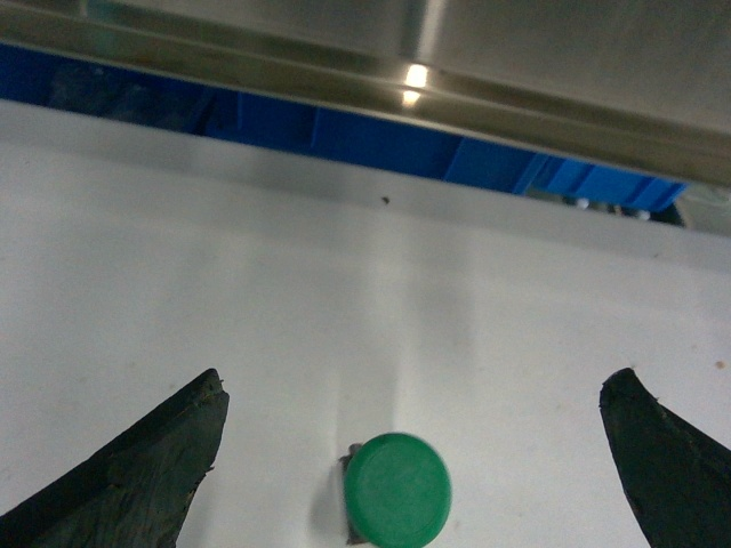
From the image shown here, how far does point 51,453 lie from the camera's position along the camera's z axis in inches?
8.20

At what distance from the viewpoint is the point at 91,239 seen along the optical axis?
26.1 centimetres

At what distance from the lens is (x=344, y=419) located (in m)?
0.237

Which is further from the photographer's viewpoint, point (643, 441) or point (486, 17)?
point (486, 17)

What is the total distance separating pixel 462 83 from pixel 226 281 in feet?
0.538

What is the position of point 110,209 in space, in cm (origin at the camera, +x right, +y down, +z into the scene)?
(-15.7, -4.4, 27.2)

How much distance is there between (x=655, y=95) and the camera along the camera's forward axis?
0.215 m

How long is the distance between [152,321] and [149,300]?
1.3 cm

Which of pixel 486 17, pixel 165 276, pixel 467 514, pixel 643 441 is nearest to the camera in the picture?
pixel 643 441

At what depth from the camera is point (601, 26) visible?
0.189 metres

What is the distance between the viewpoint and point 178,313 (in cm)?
24.9

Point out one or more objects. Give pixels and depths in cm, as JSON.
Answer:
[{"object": "green button", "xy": [396, 489], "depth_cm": 15.4}]

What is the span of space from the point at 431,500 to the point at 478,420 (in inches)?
3.98

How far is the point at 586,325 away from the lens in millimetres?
292

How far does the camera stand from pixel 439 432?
0.241m

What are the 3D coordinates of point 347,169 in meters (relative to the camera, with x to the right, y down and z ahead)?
(-0.018, -0.079, 0.317)

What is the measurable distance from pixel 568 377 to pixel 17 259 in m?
0.318

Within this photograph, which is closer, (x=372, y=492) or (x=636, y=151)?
(x=372, y=492)
